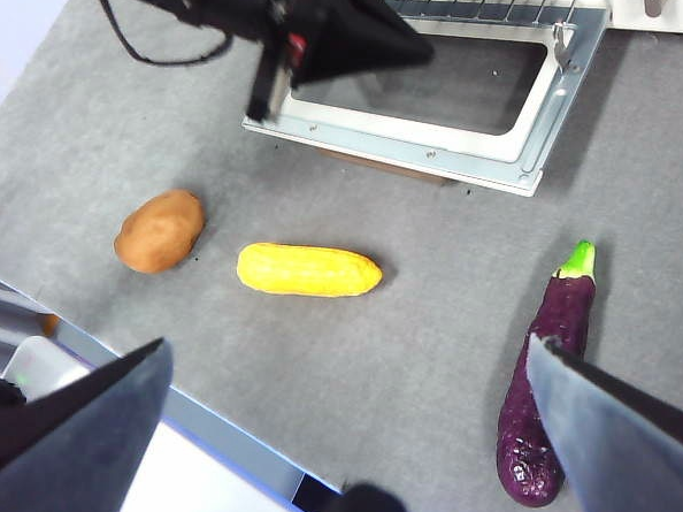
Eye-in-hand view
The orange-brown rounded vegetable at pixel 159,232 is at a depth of 50.0 cm.
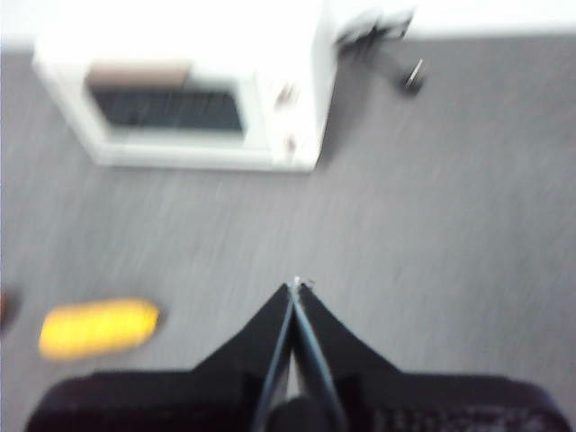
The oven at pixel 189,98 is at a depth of 53.8 cm.
